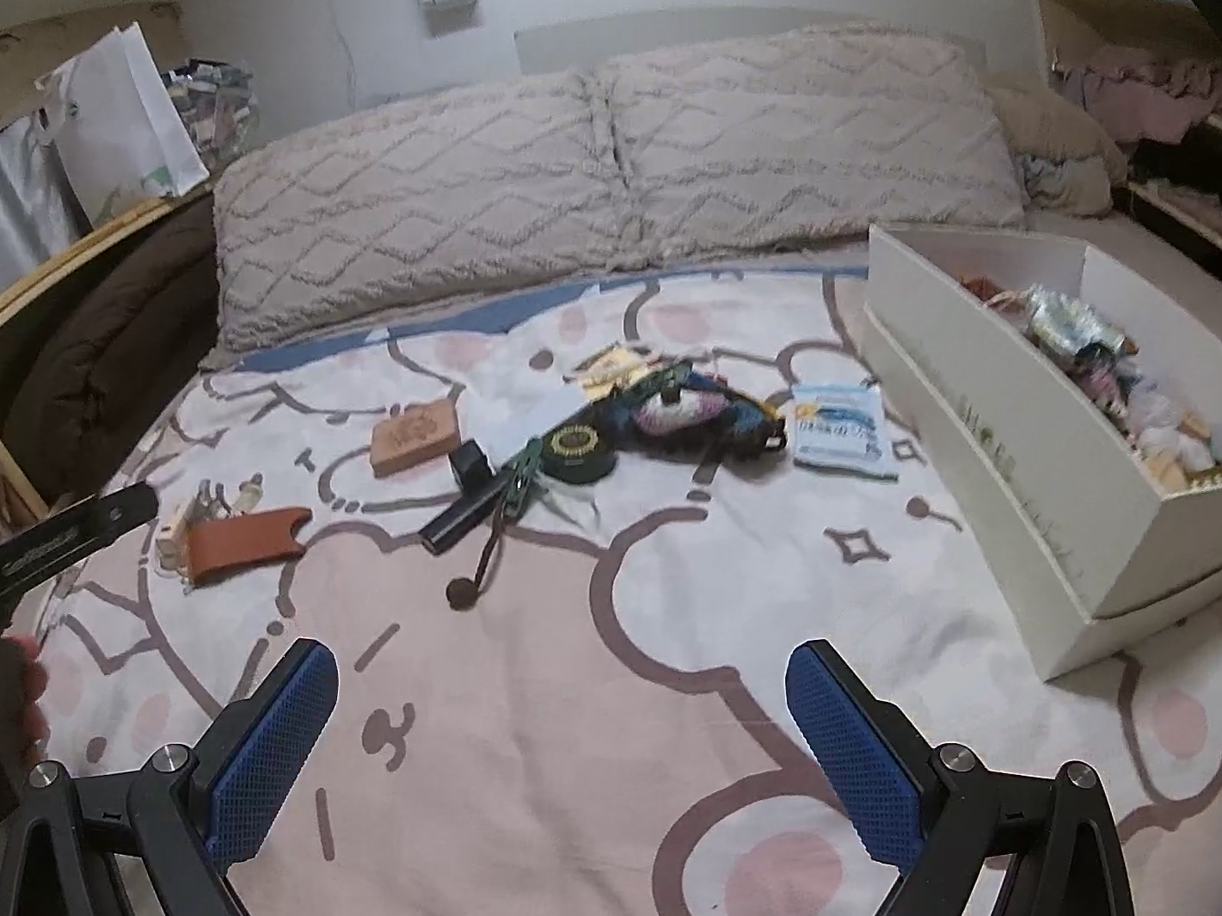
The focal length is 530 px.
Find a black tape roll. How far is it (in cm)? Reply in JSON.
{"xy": [576, 456], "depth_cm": 33.0}
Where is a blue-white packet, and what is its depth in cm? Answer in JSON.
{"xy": [839, 421], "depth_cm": 31.4}
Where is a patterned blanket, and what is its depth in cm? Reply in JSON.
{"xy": [557, 797], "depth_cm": 19.4}
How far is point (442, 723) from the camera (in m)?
0.231
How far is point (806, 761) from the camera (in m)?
0.178
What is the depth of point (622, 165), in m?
0.666
